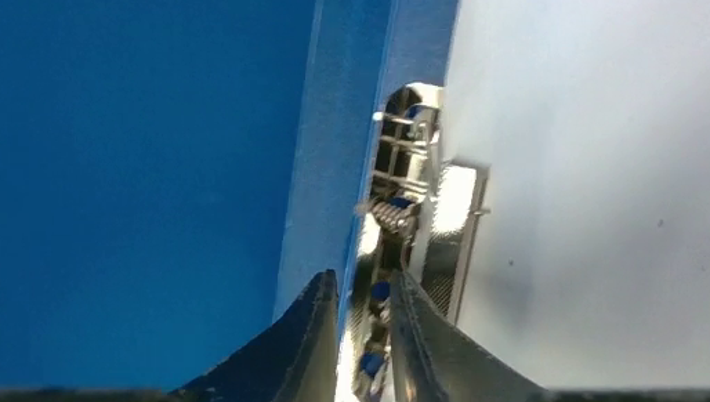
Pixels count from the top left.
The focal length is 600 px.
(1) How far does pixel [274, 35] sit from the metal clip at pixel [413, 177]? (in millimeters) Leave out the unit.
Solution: 55
